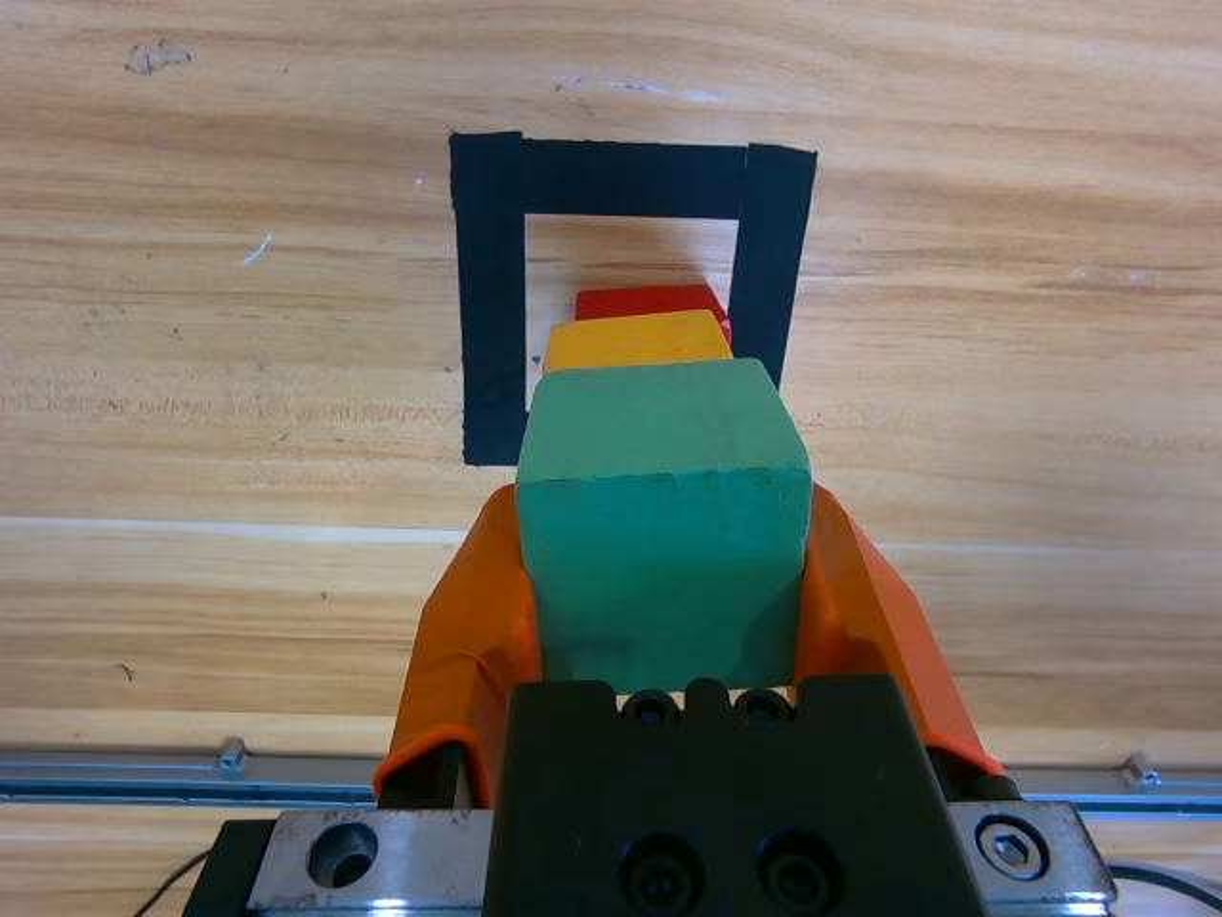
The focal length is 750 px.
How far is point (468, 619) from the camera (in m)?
0.104
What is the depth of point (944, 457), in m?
0.256
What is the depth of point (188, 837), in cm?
34.0
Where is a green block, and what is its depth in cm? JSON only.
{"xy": [663, 476], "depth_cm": 10.6}
